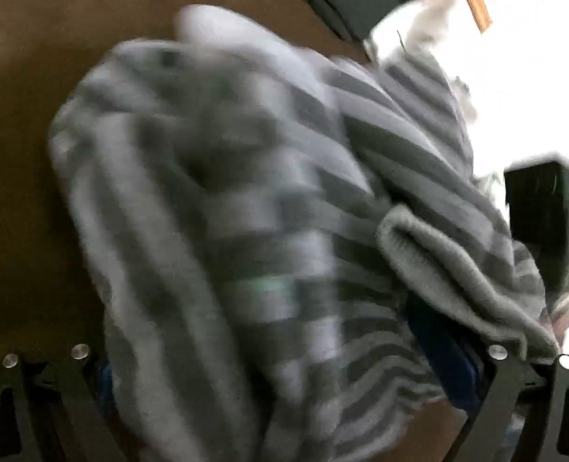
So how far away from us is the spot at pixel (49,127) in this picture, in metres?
Approx. 0.079 metres.
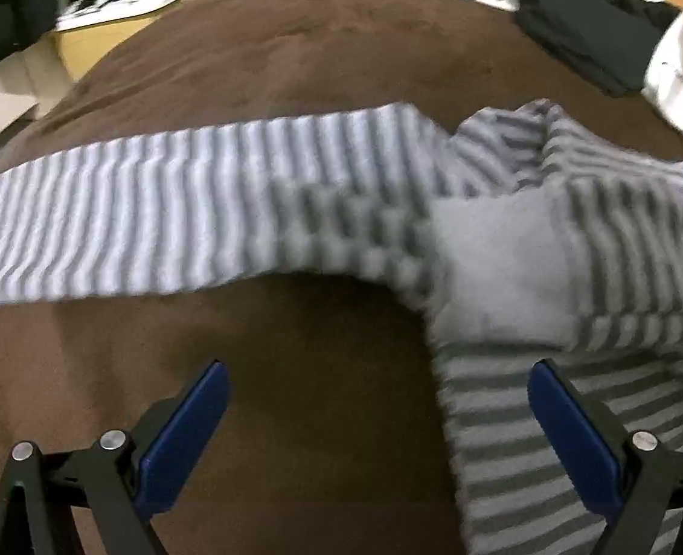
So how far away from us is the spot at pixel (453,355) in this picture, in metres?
Approx. 0.174 metres.
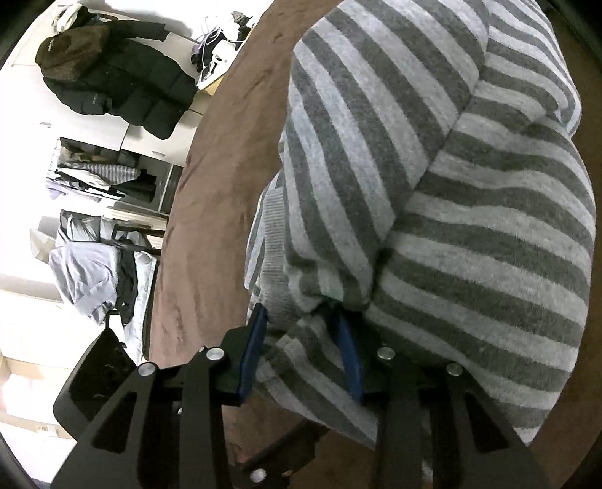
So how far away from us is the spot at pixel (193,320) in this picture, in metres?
Approx. 0.373 metres.
